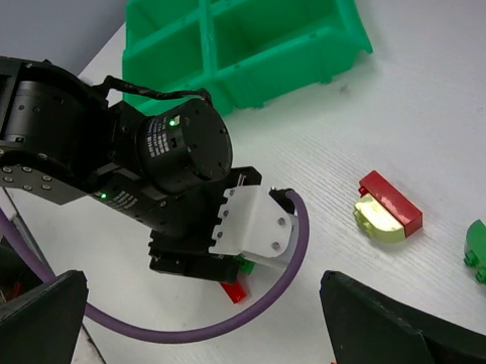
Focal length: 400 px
Distance from the fingertips to the green curved brick seen at (x=485, y=255): 28.4 centimetres.
